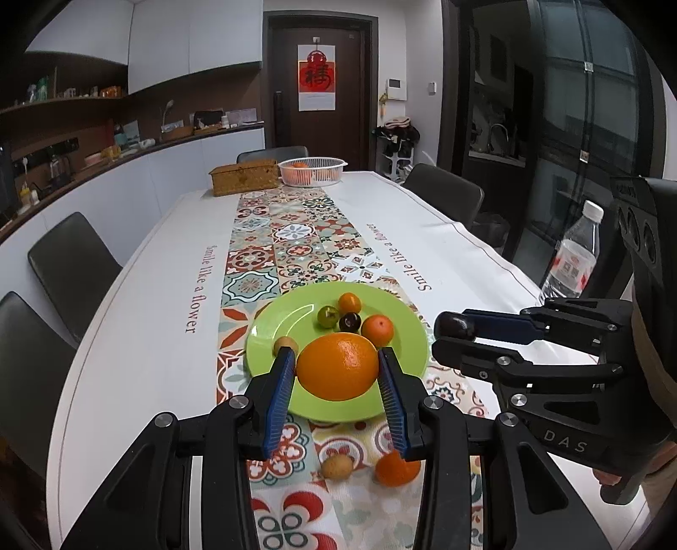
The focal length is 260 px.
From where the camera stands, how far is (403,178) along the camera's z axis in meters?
2.000

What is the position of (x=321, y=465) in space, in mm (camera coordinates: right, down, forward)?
(-12, 156, 190)

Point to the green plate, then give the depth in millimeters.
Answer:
(271, 334), 315 millimeters

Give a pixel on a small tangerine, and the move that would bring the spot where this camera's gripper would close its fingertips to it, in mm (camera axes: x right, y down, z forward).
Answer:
(396, 468), offset (49, 112, 39)

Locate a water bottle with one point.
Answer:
(573,258)

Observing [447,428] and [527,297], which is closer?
[447,428]

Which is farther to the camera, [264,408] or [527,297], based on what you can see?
[527,297]

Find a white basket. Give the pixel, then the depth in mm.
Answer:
[312, 171], 843 mm

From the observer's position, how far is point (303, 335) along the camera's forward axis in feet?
1.078

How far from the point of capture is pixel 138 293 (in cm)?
40.5

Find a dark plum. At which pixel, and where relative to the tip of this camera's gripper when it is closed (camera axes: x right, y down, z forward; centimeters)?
(350,323), offset (1.9, 0.9, 18.7)

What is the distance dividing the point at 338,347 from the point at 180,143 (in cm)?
197.8

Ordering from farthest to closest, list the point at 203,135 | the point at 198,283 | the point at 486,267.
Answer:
the point at 203,135 > the point at 486,267 > the point at 198,283

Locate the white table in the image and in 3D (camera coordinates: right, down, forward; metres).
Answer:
(140, 322), at (-0.328, 0.058, 0.344)

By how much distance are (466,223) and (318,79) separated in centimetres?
203.1

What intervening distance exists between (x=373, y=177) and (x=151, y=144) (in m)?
1.720

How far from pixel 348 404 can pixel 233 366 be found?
0.489ft

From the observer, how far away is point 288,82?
1.684m

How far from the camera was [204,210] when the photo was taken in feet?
2.473

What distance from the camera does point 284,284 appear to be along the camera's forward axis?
42.7 cm

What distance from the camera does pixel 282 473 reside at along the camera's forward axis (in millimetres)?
193

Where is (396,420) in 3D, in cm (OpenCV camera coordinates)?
(2.0, 4.4, 7.7)

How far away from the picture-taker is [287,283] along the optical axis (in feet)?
1.400
